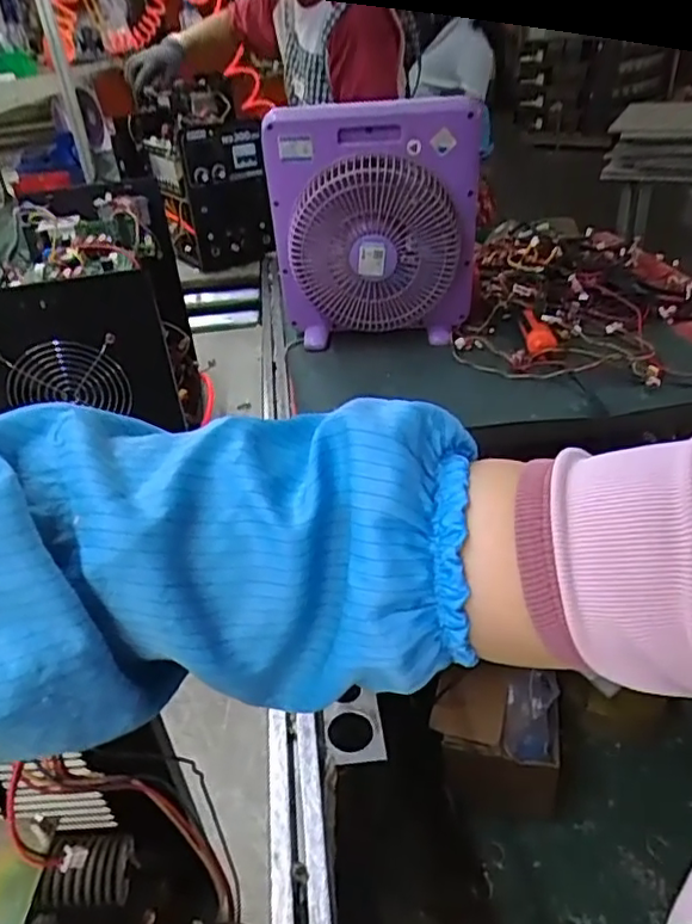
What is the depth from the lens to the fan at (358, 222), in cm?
100.9
